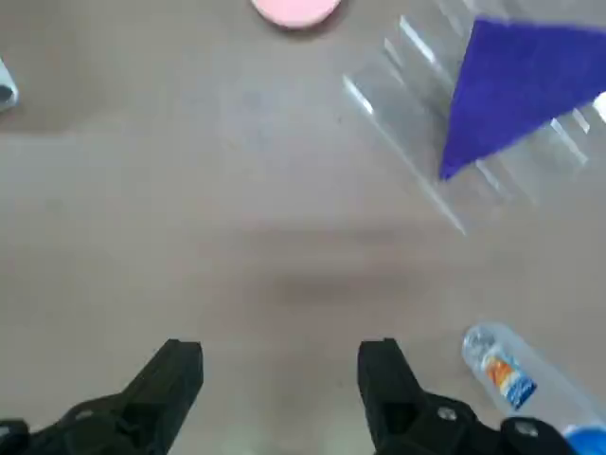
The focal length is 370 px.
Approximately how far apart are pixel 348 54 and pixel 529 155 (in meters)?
0.30

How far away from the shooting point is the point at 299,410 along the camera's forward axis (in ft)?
2.08

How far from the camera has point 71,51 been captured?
0.53 metres

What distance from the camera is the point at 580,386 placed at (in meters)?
0.61

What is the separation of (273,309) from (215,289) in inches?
3.89

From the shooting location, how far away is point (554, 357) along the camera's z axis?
0.60 meters

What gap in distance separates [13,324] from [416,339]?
26.61 inches

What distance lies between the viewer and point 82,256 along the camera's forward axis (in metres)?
0.59

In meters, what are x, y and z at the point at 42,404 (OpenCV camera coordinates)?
(-0.466, 0.305, 0.642)

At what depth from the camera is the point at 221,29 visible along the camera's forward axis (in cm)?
51.4

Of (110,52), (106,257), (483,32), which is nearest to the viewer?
(483,32)

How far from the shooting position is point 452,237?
56.5 cm

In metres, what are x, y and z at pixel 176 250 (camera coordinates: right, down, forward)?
(-0.206, 0.031, 0.581)

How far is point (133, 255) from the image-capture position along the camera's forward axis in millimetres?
585

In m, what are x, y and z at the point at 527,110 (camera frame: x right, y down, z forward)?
(0.251, -0.137, 0.411)

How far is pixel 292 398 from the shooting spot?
2.065 ft

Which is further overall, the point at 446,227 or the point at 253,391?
the point at 253,391

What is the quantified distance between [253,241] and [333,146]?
19.0cm

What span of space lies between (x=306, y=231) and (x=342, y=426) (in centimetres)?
35.3

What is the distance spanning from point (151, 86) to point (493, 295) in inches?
24.17

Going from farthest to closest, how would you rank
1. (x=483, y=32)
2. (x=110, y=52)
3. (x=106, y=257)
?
(x=106, y=257) > (x=110, y=52) > (x=483, y=32)

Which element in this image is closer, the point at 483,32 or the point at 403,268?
the point at 483,32
